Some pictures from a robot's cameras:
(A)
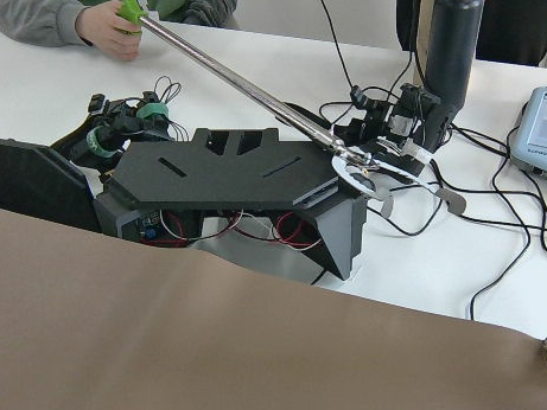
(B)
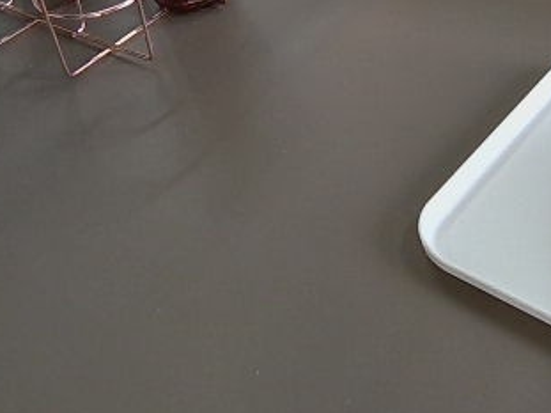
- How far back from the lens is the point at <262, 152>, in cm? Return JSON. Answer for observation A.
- {"result_cm": 62.3}
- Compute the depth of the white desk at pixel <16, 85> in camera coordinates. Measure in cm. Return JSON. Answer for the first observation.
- {"result_cm": 104.6}
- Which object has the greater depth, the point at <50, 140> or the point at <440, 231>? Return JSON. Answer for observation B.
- {"result": "point at <50, 140>"}
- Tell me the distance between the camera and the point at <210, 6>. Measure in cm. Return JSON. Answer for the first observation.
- {"result_cm": 144.0}
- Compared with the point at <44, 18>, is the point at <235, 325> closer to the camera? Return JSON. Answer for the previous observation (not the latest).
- {"result": true}
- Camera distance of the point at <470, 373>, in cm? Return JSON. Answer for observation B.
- {"result_cm": 40.7}
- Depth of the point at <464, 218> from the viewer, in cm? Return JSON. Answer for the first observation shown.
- {"result_cm": 70.3}
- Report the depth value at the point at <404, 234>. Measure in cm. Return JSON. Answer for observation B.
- {"result_cm": 47.4}
